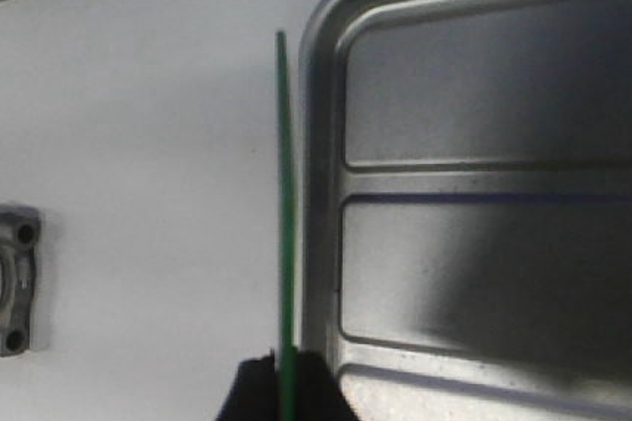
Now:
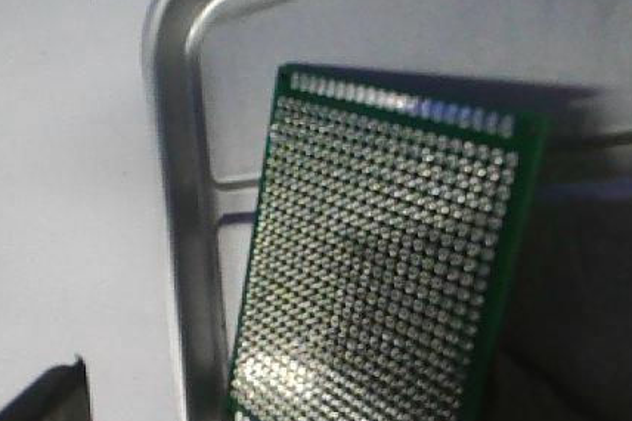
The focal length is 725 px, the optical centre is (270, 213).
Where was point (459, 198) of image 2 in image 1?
moved
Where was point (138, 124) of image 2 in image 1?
[273, 109]
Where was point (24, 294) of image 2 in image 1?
[130, 251]
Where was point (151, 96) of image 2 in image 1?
[302, 85]
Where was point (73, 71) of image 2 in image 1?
[212, 57]
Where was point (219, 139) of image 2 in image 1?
[357, 129]
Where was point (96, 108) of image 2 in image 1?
[232, 91]
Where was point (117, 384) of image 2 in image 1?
[218, 337]
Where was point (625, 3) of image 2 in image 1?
out of view
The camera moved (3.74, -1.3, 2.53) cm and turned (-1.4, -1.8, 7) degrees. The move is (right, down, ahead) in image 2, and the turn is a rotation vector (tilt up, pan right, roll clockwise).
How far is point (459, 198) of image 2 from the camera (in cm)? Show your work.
Match in image 1: it moved, so can't triangulate
Estimated depth ≈ 11.9 cm
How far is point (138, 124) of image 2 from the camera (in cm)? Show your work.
Match in image 1: (273, 109)
Lens distortion: small
Without the rotation = (273, 109) rotated by (1.4, 1.8, -7) degrees = (282, 90)
Shift in x = 282 - 138 = 144 px
Pixels from centre = 282 - 270 = 12 px
Depth = (focal length * move right - pixels from centre * move ahead) / shift = (725 * 3.74 - 12 * 2.53) / 144 = (2711.5 - 30.36) / 144 = 2681.14 / 144 = 18.6 cm
